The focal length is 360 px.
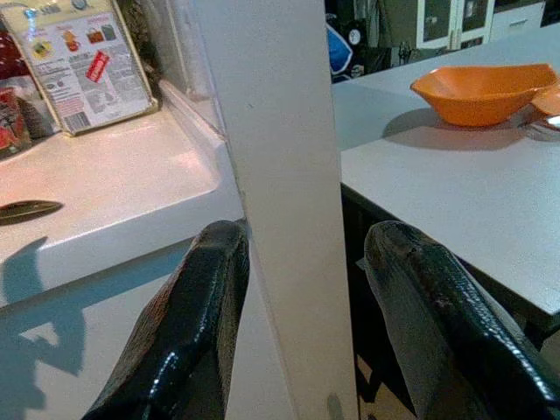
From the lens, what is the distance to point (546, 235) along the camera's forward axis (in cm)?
30.1

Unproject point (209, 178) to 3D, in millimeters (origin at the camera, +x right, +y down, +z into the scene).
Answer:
(-62, -24, 305)

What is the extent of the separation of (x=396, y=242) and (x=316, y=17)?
0.229 m

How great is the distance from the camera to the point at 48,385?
313mm

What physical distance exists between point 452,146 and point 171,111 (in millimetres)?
406

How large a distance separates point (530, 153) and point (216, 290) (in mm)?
483

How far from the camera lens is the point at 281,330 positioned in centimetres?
39.3

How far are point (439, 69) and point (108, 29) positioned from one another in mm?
520

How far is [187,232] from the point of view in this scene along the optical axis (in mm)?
293

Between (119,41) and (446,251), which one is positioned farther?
(119,41)

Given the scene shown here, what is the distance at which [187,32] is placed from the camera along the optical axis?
258 mm

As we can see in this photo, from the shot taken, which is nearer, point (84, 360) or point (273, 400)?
point (84, 360)

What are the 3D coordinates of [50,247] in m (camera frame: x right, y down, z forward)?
(-0.167, 0.030, 0.255)

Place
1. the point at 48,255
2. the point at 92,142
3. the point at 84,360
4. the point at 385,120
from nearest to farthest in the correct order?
the point at 48,255, the point at 84,360, the point at 92,142, the point at 385,120

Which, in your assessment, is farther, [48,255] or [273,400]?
[273,400]

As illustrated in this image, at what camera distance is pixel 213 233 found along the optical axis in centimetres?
9.2

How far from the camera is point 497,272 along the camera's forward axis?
0.896ft

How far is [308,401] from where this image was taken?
475 millimetres

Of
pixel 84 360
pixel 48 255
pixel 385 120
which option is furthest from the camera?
pixel 385 120

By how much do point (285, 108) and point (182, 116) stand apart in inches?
7.34

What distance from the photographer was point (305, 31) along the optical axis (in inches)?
10.28

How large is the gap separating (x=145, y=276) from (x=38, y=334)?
0.095 m

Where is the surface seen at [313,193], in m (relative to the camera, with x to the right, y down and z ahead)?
(0.030, -0.012, 0.329)
